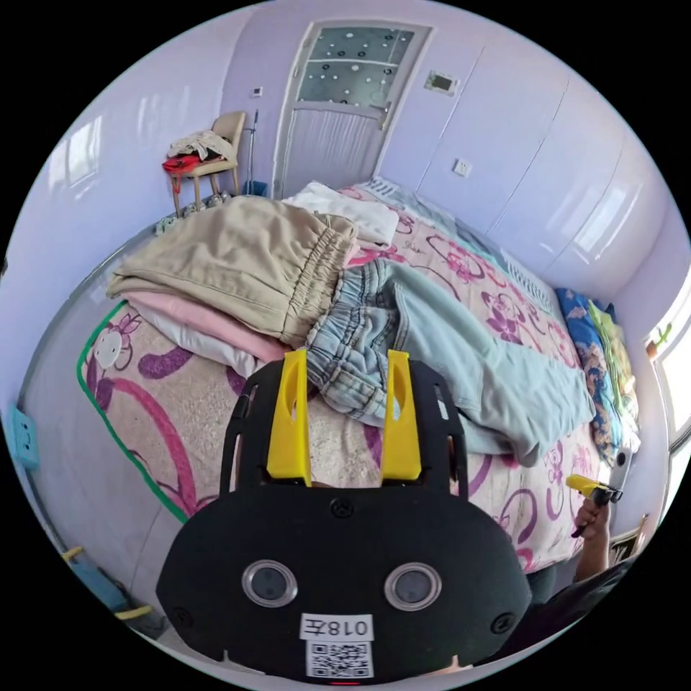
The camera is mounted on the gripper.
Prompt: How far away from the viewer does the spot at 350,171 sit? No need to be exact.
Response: 1105 mm

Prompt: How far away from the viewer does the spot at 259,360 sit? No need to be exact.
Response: 211 mm

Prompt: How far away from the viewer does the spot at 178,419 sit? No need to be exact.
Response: 169 mm

